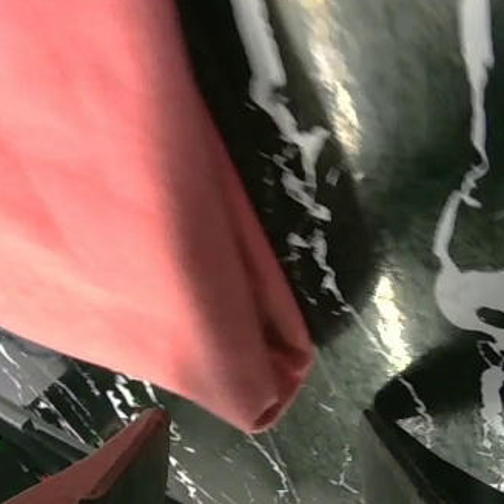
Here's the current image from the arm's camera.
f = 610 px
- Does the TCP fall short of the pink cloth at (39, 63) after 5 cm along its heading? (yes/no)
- No
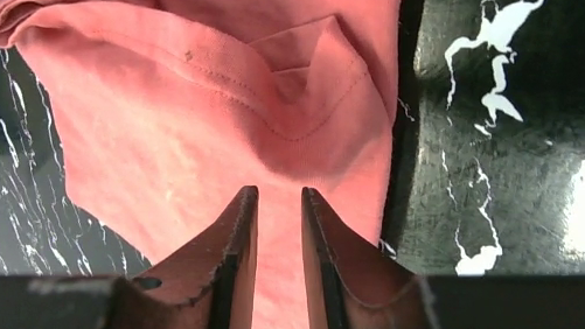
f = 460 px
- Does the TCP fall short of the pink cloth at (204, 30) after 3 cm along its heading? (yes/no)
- Yes
